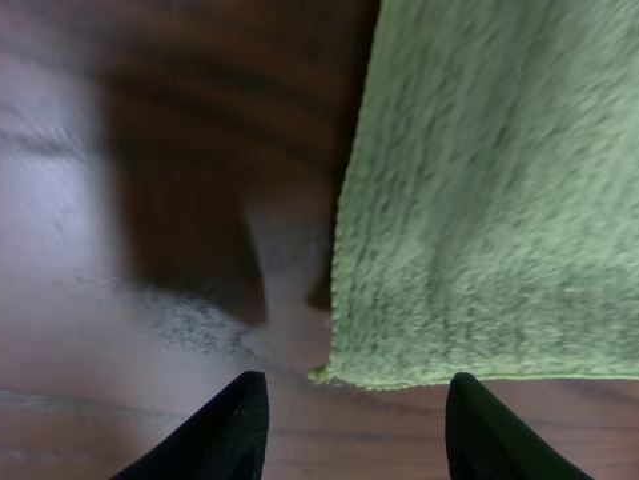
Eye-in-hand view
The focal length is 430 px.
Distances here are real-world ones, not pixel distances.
The distance separating point (x=21, y=460) and point (x=334, y=88) is roughly 117 millimeters.
In this image, the depth of point (x=569, y=38) is roughly 90 millimeters.
Out of point (x=21, y=460) and point (x=334, y=88), closest to the camera is point (x=334, y=88).
The estimated depth of point (x=308, y=19) from the camera is 78 millimeters.
